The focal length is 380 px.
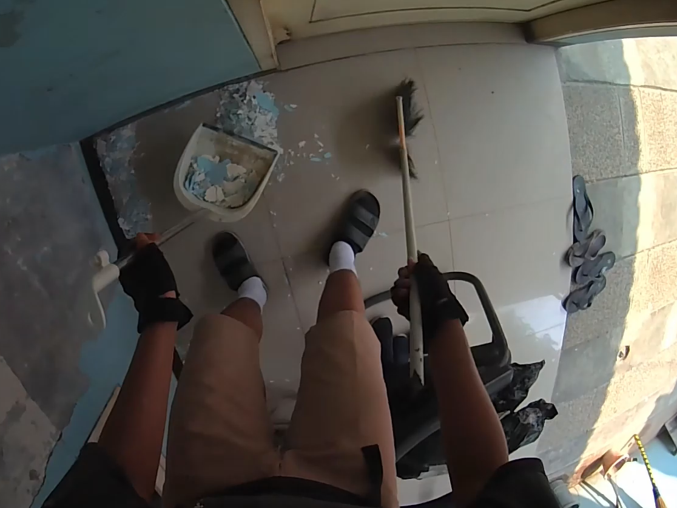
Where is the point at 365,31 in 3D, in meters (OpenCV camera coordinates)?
(0.107, -0.669, 0.986)

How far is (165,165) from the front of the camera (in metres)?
1.09

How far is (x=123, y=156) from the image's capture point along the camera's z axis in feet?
3.47

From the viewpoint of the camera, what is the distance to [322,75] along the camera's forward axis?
1066 millimetres

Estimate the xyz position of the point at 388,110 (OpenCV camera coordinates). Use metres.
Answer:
(0.169, -0.454, 1.120)

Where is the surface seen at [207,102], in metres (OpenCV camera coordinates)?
(-0.388, -0.486, 1.051)

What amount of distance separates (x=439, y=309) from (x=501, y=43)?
41.81 inches

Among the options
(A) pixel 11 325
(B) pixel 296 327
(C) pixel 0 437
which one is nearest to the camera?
(C) pixel 0 437

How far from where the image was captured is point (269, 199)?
3.822ft

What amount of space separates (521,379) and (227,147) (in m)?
1.03

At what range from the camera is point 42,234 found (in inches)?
27.29

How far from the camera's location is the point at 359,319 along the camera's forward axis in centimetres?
76.3

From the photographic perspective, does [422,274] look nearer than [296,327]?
Yes

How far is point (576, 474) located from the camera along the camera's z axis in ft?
6.88

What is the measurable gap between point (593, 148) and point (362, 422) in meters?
1.45

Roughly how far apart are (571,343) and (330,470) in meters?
1.62

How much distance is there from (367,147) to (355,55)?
0.30m

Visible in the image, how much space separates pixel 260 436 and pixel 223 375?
134mm

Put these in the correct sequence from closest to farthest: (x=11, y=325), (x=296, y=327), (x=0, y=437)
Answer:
(x=0, y=437)
(x=11, y=325)
(x=296, y=327)

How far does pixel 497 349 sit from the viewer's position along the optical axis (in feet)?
2.99

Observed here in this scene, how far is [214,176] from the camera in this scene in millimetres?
1027

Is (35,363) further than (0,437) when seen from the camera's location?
Yes

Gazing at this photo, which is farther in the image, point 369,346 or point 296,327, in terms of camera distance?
point 296,327
